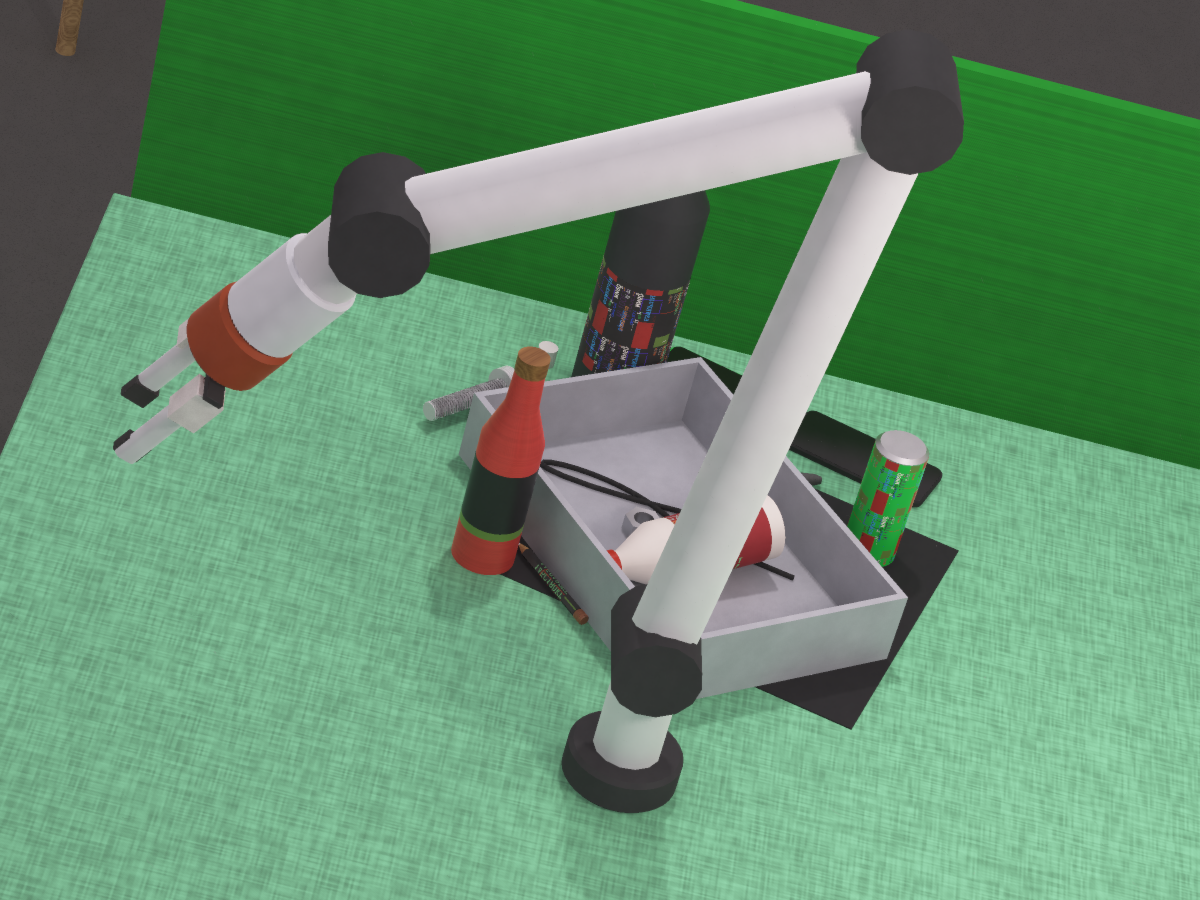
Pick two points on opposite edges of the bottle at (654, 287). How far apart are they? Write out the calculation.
Real span ≈ 8.7 cm
Endpoints: (599, 273), (685, 296)
Span in the image = √((685 - 599)² + (296 - 273)²) = 89 px
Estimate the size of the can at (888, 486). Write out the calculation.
Real span ≈ 12.1 cm
Endpoints: (867, 549), (907, 432)
Span in the image = √((907 - 867)² + (549 - 432)²) = 124 px
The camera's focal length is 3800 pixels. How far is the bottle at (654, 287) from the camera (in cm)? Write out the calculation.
Depth = focal length × real span / span in the image = 3800 × 8.7 / 89 = 371.5 cm
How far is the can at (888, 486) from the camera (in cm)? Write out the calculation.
Depth = focal length × real span / span in the image = 3800 × 12.1 / 124 = 370.8 cm
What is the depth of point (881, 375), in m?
4.19
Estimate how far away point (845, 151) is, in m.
2.92
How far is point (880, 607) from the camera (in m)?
3.51
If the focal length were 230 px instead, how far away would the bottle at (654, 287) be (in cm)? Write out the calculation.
Depth = focal length × real span / span in the image = 230 × 8.7 / 89 = 22.5 cm
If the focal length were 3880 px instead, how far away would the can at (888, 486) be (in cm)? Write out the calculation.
Depth = focal length × real span / span in the image = 3880 × 12.1 / 124 = 378.6 cm
